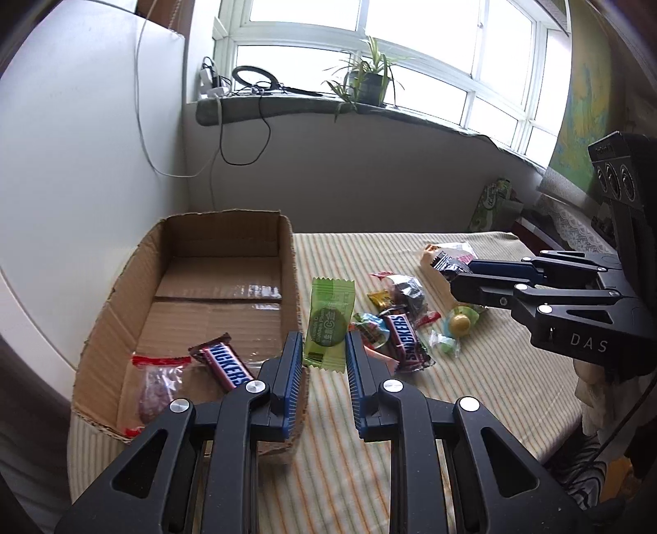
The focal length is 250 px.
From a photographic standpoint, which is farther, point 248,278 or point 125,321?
point 248,278

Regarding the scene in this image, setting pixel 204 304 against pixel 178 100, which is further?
pixel 178 100

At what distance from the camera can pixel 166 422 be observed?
55 millimetres

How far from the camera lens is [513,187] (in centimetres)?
89.0

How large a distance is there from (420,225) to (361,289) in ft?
2.382

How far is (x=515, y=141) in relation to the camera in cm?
150.6

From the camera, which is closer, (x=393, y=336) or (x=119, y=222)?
(x=393, y=336)

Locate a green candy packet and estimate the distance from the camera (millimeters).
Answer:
(328,324), 124 millimeters

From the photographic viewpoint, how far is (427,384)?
211 millimetres

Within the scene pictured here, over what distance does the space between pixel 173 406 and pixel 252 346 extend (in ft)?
0.538

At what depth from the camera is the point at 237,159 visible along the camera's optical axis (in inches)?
24.43

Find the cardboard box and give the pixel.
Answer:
(287, 263)

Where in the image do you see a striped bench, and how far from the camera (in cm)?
[473, 390], 20.5 cm

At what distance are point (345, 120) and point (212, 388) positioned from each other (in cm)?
69.8

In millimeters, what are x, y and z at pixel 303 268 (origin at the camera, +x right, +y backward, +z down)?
(-26, -319, -5)

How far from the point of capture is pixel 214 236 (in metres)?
0.300

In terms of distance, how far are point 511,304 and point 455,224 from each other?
1.010 metres

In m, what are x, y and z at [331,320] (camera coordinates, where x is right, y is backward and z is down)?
(0.004, -0.124, 0.024)

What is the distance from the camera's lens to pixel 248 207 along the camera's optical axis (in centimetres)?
71.6

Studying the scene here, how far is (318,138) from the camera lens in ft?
2.086
